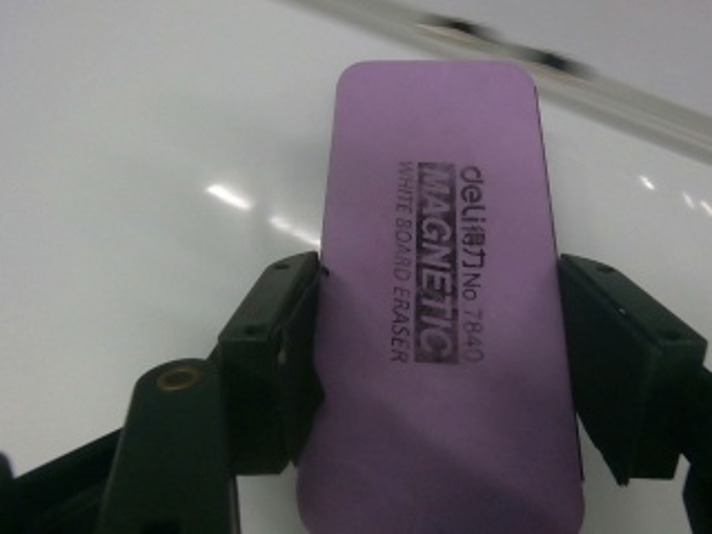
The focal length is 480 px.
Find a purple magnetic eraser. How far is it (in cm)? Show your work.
Location: (443, 448)
Opposite edges: (321, 298), (559, 298)
Apparent size = 559 - 321 = 238 px
Actual size ≈ 4.3 cm
Distance from the camera = focal length · actual size / apparent size = 480 · 4.3 / 238 = 8.7 cm
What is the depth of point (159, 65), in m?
0.159
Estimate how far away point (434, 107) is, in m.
0.102
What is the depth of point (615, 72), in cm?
17.1
